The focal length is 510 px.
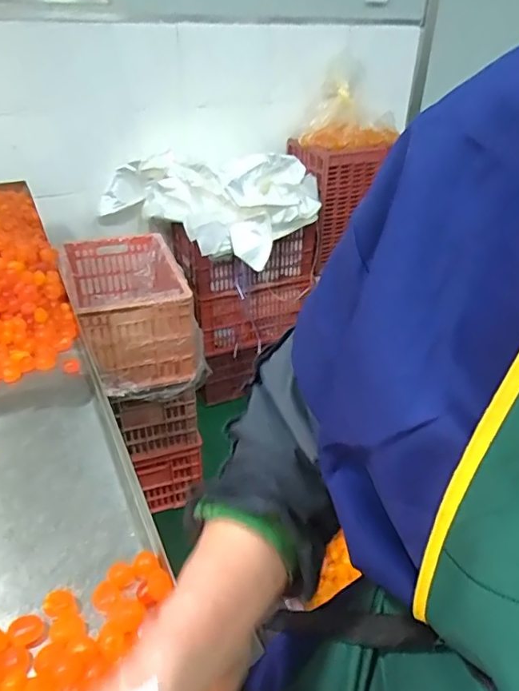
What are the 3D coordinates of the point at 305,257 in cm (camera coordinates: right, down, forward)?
(17.0, -32.2, 187.4)

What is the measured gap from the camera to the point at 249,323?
1.929 meters

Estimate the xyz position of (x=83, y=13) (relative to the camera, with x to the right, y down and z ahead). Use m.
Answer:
(-0.490, -0.923, 1.425)

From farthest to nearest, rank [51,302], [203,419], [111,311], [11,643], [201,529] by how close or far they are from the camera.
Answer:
1. [203,419]
2. [111,311]
3. [51,302]
4. [11,643]
5. [201,529]

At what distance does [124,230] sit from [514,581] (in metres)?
1.773

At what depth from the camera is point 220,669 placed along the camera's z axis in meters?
0.303

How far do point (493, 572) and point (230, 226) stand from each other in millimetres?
1493

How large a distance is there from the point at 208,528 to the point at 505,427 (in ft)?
0.730

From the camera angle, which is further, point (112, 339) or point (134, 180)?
point (134, 180)

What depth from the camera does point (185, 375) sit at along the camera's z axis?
1365mm

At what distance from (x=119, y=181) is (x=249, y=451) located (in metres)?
1.504

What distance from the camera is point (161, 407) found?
4.569 ft

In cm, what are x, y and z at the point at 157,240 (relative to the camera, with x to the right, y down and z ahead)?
(-31.4, -32.4, 157.1)

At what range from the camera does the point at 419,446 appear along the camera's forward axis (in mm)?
241

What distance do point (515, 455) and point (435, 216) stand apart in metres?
0.112

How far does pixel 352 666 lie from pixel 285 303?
1619mm

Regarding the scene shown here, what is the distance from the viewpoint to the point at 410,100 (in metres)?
1.922

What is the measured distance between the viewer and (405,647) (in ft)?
1.190

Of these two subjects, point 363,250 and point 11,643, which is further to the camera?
point 11,643

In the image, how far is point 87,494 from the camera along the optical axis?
0.579 metres

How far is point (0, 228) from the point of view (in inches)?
39.76

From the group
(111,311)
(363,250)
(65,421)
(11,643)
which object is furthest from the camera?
(111,311)

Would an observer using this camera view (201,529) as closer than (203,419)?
Yes
